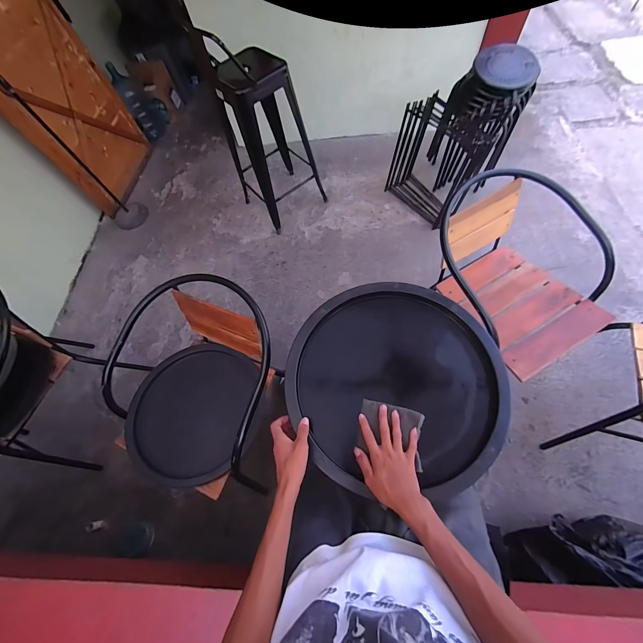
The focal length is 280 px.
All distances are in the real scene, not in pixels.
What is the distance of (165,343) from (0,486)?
903 mm

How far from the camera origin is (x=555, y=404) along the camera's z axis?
4.020 feet

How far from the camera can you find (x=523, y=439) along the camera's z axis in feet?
3.880

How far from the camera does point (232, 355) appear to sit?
96.8 cm

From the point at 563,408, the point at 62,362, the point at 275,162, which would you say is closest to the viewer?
the point at 62,362

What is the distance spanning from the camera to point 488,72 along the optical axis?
1282 millimetres

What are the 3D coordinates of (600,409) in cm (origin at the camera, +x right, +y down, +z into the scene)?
(119.4, 37.8, 120.1)

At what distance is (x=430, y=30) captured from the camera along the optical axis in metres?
1.548

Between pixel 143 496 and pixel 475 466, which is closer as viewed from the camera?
pixel 475 466

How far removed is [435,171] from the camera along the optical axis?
177.4 centimetres

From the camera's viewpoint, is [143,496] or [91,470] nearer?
[143,496]

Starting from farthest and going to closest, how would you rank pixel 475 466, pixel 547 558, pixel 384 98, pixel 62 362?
pixel 384 98 > pixel 62 362 > pixel 547 558 > pixel 475 466

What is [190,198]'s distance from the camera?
2.028 m

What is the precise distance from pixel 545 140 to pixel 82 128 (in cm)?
296.0

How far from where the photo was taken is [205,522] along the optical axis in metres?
1.251

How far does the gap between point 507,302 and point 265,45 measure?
2.001 m

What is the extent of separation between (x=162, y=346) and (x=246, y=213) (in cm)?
99.6

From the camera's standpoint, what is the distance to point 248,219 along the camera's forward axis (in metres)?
1.862

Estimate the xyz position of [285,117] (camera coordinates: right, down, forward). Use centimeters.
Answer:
(-21.2, -121.1, 166.7)

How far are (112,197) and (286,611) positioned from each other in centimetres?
240.9

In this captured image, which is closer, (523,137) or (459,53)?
(459,53)

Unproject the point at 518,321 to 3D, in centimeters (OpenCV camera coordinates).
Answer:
(70.7, 0.1, 100.8)

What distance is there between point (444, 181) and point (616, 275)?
102.7cm
